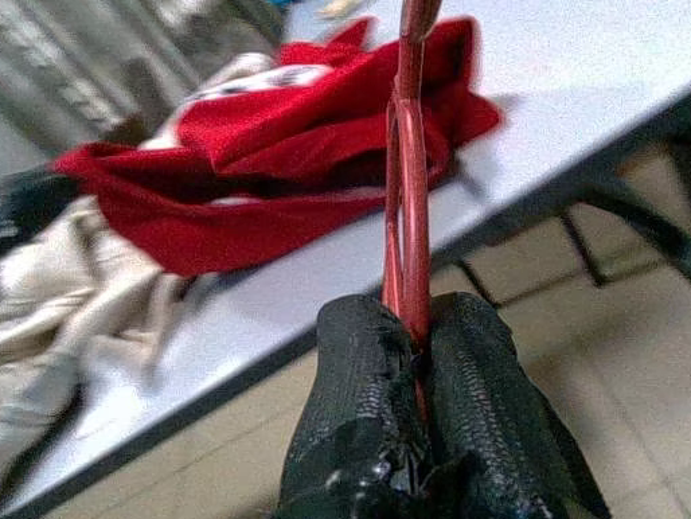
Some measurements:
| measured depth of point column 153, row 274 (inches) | 16 |
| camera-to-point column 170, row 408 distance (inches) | 13 |
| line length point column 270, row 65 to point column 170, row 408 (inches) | 15 |
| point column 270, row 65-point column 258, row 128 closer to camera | point column 258, row 128 |
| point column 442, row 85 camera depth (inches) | 12 |
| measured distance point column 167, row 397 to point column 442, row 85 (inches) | 10 |
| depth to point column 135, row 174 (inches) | 14 |
